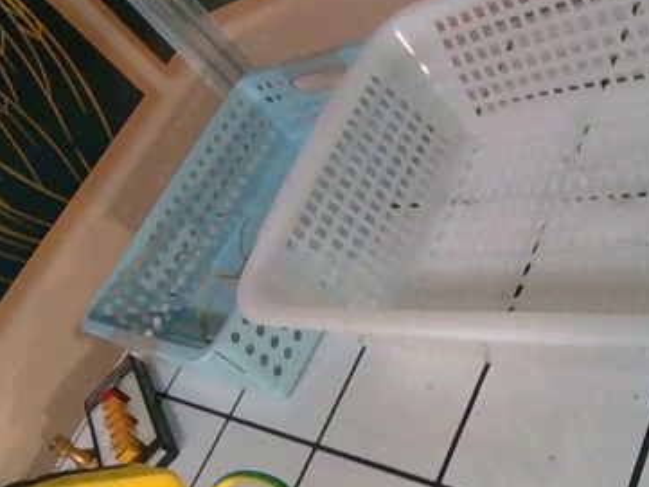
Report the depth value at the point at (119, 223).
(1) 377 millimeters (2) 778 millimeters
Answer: 2
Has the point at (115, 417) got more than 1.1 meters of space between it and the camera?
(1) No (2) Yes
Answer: 1
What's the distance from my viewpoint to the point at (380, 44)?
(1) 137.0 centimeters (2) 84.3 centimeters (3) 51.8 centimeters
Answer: 3
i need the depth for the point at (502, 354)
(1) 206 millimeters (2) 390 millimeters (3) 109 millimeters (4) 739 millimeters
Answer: 2
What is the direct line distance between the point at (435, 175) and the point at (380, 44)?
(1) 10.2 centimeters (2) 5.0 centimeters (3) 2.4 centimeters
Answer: 1
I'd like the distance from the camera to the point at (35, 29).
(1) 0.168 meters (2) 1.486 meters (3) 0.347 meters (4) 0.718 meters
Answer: 4
